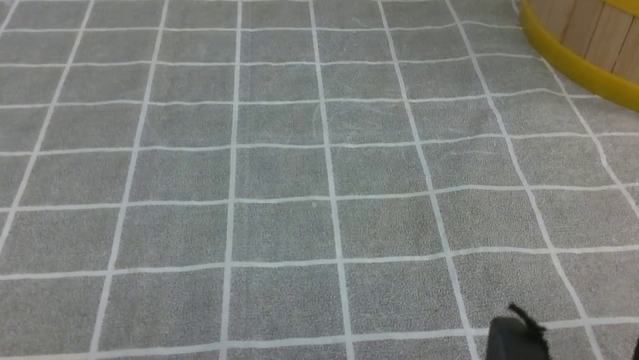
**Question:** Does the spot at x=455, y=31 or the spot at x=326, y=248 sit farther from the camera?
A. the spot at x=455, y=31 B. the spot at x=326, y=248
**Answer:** A

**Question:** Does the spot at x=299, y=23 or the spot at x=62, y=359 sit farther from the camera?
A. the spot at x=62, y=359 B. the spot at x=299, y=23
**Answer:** B

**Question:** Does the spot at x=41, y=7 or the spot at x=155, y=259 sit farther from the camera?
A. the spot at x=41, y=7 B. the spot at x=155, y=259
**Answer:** A

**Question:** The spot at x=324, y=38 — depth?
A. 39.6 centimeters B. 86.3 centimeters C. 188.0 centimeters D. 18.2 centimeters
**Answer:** A

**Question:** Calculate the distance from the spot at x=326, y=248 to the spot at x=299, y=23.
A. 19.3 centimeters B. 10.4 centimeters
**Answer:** A

